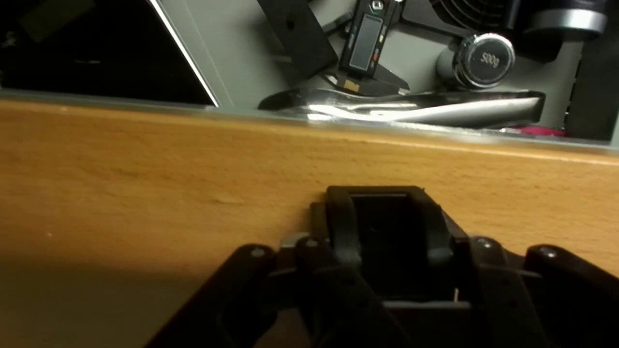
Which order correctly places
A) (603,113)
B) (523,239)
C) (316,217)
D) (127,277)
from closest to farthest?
(316,217), (523,239), (127,277), (603,113)

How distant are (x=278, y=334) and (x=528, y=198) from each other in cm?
14.5

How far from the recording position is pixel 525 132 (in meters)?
0.289

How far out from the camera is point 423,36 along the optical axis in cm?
29.0

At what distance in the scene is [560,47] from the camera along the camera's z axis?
0.273 meters

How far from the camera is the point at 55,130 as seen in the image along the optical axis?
7.03 inches

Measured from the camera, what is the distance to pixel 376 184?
0.172 m

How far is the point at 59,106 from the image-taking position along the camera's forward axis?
0.178 meters

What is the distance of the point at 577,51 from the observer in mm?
287

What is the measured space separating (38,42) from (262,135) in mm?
238

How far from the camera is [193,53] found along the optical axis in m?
0.310

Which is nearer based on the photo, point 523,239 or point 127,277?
point 523,239

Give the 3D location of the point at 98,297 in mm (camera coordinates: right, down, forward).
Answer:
(-120, 68, 201)

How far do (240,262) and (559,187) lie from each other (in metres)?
0.149

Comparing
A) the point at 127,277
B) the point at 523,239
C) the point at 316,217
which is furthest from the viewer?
the point at 127,277

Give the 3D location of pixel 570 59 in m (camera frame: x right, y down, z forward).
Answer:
(0.210, -0.095, 0.288)

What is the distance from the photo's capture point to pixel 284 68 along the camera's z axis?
30.4 centimetres

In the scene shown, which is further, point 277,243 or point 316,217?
point 277,243

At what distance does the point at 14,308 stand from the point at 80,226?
73 millimetres

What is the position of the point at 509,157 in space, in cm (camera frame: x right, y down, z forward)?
(9.2, -0.9, 16.4)

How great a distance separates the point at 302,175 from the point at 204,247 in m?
0.066

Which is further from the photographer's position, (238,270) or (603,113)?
(603,113)

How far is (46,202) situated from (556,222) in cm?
25.9
